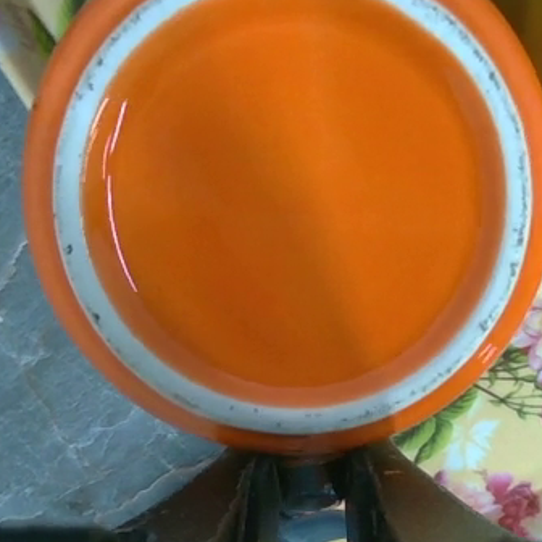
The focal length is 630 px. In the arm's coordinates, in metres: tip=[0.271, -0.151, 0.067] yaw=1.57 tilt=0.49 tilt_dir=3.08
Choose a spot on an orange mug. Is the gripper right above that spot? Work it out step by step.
Orange mug: at (287, 186)
Where the gripper would land: (313, 412)
Offset right in the image ≈ -0.005 m
Offset up in the image ≈ 0.058 m
Image right, in the arm's axes = (cos(yaw), sin(yaw)) = (cos(1.57), sin(1.57)) = (0.001, 1.000)
Image up, in the arm's axes = (-sin(yaw), cos(yaw)) = (-1.000, 0.001)
Move = offset right × image right + offset up × image up = -0.005 × (0.001, 1.000) + 0.058 × (-1.000, 0.001) = (-0.058, -0.005) m
Goal = tip + move = (0.271, -0.151) + (-0.058, -0.005) = (0.213, -0.156) m
Distance to move = √((-0.058)² + (-0.005)²) = 0.058 m
Lined up (within 0.02 m)? 0.058 ≥ 0.02, so no
